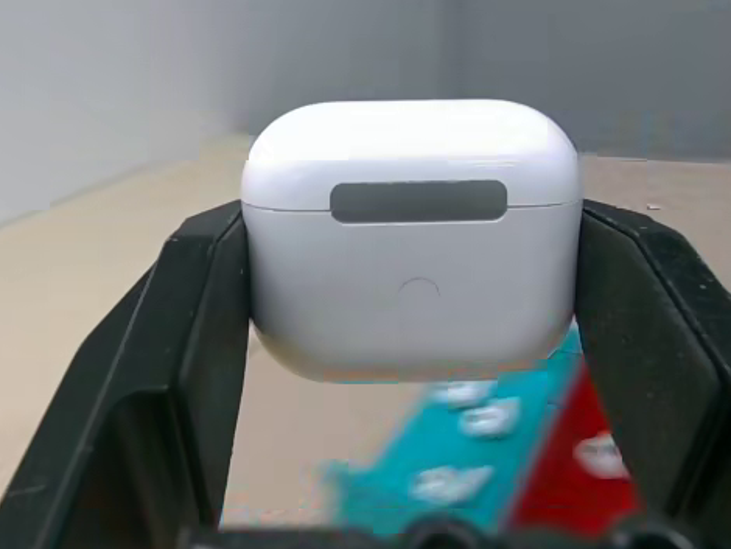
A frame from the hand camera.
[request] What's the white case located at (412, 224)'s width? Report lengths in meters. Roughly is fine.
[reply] To grasp the white case located at (412, 224), the gripper must open about 0.05 m.
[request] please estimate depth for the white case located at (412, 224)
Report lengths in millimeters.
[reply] The camera is separated from the white case located at (412, 224) by 84 mm.
